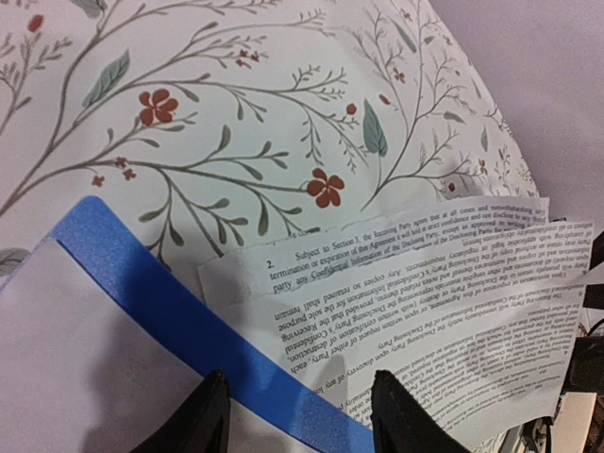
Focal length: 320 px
So if I just push forward from here, do I pass within 3.9 centimetres of the files at pixel <425, 302>? Answer yes or no.
No.

The files at pixel <425, 302>: how far in front of the fingers, along the direction the hand points? No need to be exact.
Around 5 centimetres forward.

